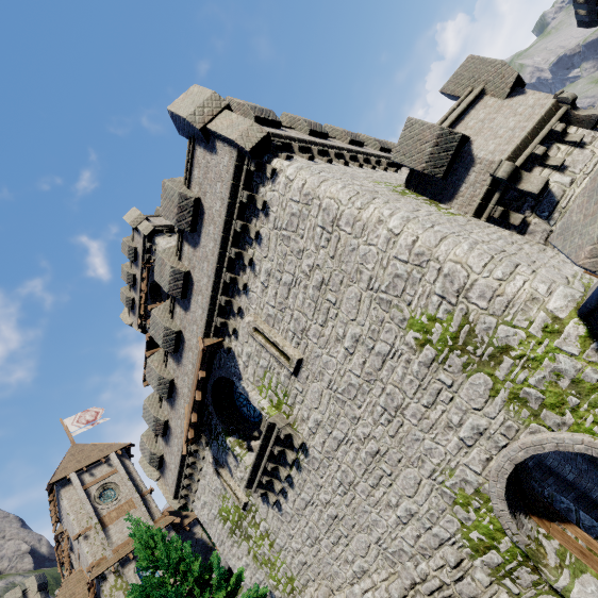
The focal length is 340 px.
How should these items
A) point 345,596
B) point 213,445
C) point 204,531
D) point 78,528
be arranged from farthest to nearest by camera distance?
point 204,531, point 78,528, point 213,445, point 345,596

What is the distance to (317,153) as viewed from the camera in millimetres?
11749

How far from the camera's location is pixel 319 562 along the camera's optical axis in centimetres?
1254

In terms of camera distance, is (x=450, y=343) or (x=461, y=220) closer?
(x=450, y=343)

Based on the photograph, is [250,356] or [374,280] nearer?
[374,280]

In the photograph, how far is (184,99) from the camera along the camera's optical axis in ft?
37.1

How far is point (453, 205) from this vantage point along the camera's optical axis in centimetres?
1095

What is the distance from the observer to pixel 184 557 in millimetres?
12736

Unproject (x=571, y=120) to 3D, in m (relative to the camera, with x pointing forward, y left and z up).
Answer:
(10.36, -8.39, 5.49)

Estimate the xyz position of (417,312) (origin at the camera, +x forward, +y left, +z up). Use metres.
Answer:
(8.02, -2.80, -0.31)

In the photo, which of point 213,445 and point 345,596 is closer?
point 345,596

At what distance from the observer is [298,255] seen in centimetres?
1015

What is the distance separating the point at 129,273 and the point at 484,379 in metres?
29.5

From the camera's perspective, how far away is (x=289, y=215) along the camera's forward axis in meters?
10.0

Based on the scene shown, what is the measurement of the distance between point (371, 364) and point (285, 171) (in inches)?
237

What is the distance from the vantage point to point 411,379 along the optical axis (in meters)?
8.50

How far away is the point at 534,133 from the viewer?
33.3ft

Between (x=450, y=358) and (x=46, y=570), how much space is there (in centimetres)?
11165

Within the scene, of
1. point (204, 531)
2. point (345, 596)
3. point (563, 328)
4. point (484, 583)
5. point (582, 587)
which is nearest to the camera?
point (563, 328)

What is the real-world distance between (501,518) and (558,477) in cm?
760

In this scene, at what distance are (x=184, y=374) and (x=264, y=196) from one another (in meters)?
9.43

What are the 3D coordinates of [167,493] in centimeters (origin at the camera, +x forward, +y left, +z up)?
(2015, 771, -1138)

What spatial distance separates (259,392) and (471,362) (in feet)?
25.9
